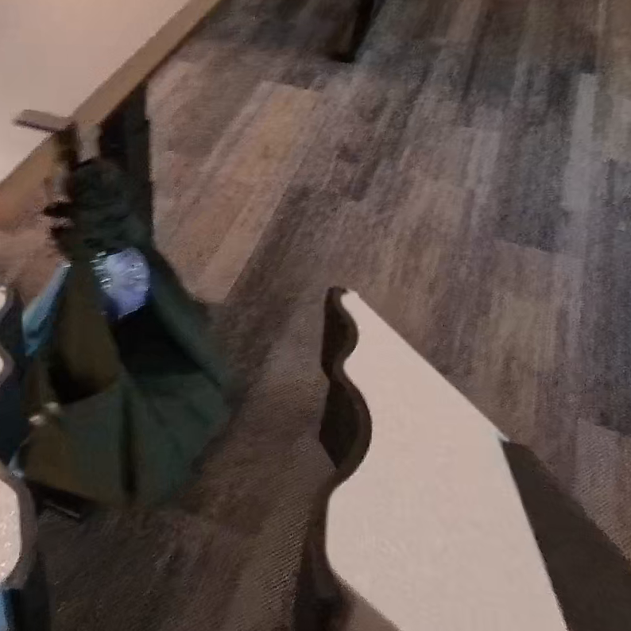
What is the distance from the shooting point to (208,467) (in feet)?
3.858

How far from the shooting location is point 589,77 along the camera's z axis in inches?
97.11

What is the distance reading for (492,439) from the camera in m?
0.098

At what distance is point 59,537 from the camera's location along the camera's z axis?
102.2 centimetres

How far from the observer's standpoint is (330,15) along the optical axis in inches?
100.98

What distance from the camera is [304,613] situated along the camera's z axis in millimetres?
78

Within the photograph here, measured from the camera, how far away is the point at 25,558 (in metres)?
0.065

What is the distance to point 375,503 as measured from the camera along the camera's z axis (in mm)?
82
